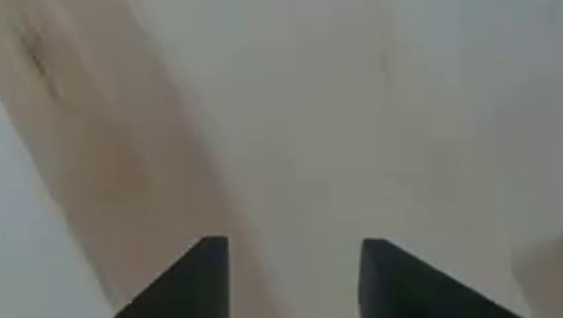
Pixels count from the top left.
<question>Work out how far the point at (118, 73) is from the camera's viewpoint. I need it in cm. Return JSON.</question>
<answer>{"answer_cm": 15.3}</answer>
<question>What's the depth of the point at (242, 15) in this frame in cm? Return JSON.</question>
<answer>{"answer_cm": 14.9}</answer>
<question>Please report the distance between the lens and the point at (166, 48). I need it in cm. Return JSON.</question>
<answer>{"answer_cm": 15.1}</answer>
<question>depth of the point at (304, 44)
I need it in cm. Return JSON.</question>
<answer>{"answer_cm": 14.9}</answer>
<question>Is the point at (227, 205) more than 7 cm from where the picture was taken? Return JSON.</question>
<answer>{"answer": true}</answer>
